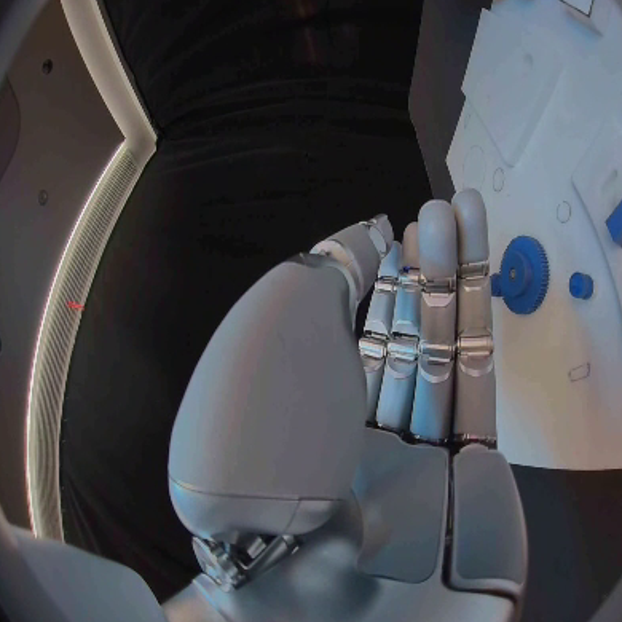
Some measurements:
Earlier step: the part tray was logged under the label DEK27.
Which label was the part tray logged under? The part tray was logged under the label DEK27.
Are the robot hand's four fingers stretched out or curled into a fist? The four fingers are stretched out.
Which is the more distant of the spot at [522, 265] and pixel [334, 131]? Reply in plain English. Between the spot at [522, 265] and pixel [334, 131], the object deeper in the scene is pixel [334, 131].
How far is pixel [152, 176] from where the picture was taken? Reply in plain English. Along the camera's viewing axis, pixel [152, 176] is 100.0cm out.
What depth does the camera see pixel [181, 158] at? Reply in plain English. The camera is separated from pixel [181, 158] by 94.6cm.
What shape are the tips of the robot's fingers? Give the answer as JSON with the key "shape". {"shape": "rounded"}
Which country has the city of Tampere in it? Finland
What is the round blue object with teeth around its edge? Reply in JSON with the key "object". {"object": "gear"}
